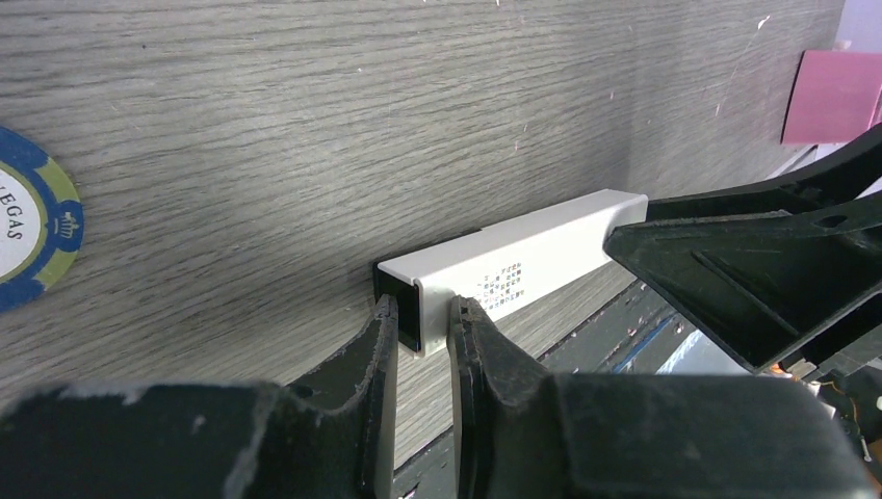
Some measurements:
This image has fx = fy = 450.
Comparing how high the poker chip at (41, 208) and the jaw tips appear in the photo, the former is higher.
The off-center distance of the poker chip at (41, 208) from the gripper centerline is 3 in to the left.
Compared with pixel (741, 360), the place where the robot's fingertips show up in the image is higher.
